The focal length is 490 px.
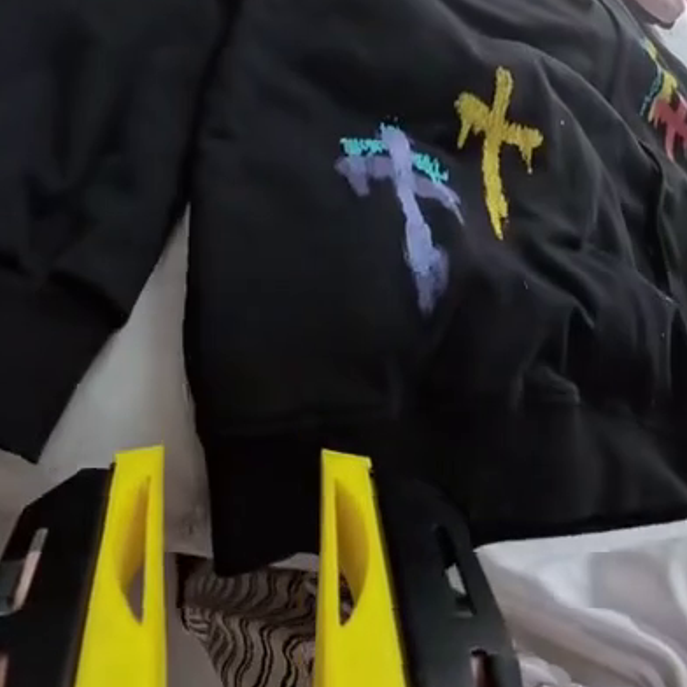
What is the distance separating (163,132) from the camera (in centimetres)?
28.4

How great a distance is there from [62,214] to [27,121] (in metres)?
0.076

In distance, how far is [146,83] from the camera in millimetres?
290

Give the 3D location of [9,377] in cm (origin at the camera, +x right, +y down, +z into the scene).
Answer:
(-16.4, 1.0, 20.9)

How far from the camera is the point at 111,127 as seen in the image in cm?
27.3

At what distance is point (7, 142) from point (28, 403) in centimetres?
16.0

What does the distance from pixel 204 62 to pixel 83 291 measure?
0.615 feet

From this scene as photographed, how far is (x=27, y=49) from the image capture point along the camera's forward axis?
0.267 metres

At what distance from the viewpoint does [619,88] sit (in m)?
0.609

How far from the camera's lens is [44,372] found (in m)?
0.219

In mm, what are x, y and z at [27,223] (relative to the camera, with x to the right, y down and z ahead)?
(-165, -73, 230)

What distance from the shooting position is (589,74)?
56.6cm

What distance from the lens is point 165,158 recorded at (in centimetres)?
27.9

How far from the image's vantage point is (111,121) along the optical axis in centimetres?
27.4

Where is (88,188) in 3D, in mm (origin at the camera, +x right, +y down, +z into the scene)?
(-139, -95, 254)
